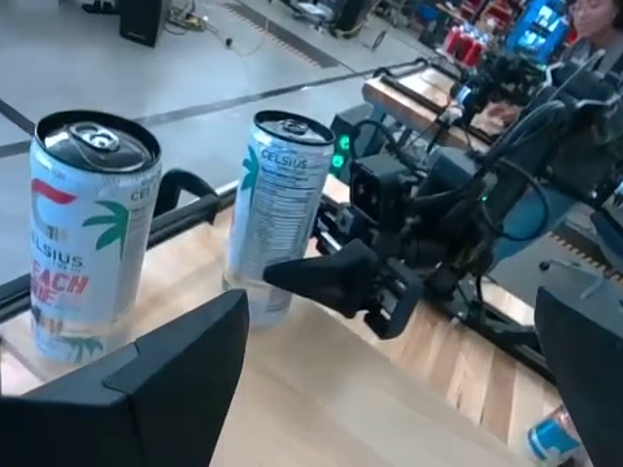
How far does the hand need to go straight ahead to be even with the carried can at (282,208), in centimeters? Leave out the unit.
17.3
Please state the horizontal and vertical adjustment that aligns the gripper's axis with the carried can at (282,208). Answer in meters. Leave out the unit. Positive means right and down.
(-0.057, 0.022)
